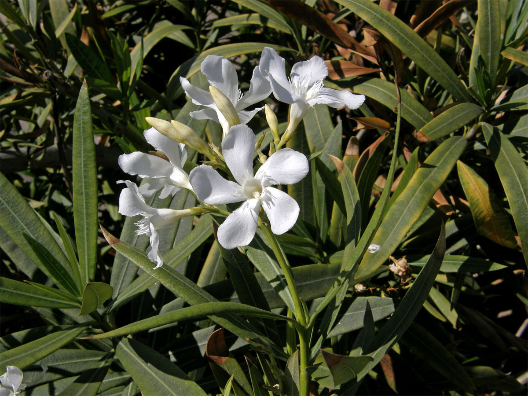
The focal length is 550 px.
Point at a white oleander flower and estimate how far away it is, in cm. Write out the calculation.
Location: (250, 187)
Edge pixels: (236, 246), (252, 131)
Apparent size = sqrt((252 - 236)^2 + (246 - 131)^2) = 116 px
True size: about 4.6 cm
Depth = focal length * true size / apparent size = 550 * 4.6 / 116 = 21.8 cm
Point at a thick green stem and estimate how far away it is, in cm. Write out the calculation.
Location: (286, 272)
Edge pixels: (263, 222), (305, 324)
Apparent size = sqrt((305 - 263)^2 + (324 - 222)^2) = 110 px
True size: about 4.7 cm
Depth = focal length * true size / apparent size = 550 * 4.7 / 110 = 23.5 cm
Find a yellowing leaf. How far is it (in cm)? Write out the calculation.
Location: (486, 208)
Edge pixels: (459, 160), (511, 248)
Apparent size = sqrt((511 - 459)^2 + (248 - 160)^2) = 102 px
True size: about 5.7 cm
Depth = focal length * true size / apparent size = 550 * 5.7 / 102 = 30.7 cm
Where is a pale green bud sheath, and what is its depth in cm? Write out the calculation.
Location: (225, 109)
Edge pixels: (211, 85), (232, 126)
Apparent size = sqrt((232 - 211)^2 + (126 - 85)^2) = 46 px
True size: about 2.0 cm
Depth = focal length * true size / apparent size = 550 * 2.0 / 46 = 23.9 cm
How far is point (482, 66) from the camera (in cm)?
33.1
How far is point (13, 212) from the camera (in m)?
0.298
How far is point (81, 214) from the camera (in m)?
0.299
